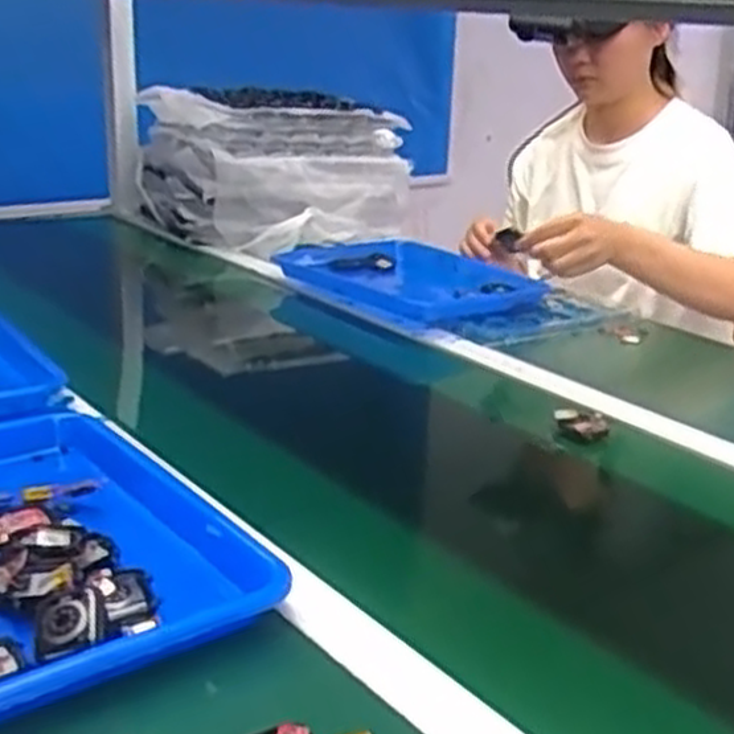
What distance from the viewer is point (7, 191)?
2.10 meters

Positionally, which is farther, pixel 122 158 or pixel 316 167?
pixel 122 158

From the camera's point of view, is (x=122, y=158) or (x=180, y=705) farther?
(x=122, y=158)

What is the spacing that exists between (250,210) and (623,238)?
1.975 feet

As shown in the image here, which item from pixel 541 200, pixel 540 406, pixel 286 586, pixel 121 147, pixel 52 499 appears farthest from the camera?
pixel 121 147

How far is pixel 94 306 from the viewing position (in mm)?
1636

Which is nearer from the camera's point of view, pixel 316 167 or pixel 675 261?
pixel 675 261

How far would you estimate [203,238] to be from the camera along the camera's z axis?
4.954ft

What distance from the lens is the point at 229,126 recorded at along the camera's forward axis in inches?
58.98

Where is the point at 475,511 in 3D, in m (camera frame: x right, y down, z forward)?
(0.171, 0.226, 1.565)

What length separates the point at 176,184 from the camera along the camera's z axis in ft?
5.04

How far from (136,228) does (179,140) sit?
7.46 inches

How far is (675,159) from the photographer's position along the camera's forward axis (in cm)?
133.4

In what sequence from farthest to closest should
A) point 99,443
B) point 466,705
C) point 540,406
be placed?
point 540,406
point 99,443
point 466,705

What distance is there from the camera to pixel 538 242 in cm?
113.5

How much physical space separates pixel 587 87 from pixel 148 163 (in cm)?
74.0

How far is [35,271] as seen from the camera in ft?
5.38

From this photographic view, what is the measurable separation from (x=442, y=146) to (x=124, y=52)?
3.429 ft

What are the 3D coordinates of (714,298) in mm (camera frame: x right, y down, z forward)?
(422, -84, 1186)

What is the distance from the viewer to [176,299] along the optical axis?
159.9 centimetres

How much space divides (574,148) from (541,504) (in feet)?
1.72

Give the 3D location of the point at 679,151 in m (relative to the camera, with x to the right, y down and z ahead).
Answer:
(0.421, -0.291, 1.328)

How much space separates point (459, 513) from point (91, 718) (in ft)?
3.68
